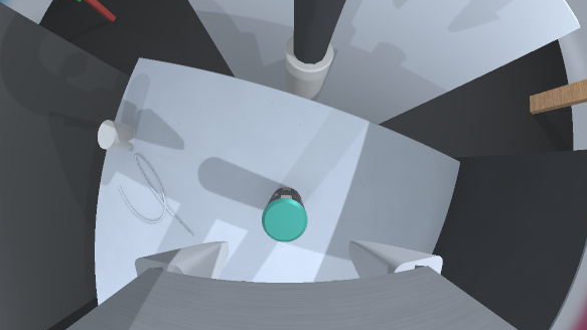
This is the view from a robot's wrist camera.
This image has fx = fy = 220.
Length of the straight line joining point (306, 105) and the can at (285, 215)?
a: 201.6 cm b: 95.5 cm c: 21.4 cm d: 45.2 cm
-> c: 21.4 cm
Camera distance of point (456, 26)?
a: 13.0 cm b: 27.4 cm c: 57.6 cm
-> b: 27.4 cm
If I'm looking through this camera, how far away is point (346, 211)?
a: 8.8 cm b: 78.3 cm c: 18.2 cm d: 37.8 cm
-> d: 37.8 cm
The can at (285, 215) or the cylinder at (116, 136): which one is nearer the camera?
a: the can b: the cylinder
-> a: the can
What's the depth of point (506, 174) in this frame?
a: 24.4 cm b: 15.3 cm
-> a: 24.4 cm
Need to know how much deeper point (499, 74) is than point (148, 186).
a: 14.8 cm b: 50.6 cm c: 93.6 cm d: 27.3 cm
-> c: 93.6 cm
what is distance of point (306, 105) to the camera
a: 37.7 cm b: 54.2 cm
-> a: 37.7 cm
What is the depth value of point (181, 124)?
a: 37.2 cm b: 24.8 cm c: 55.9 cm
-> a: 37.2 cm
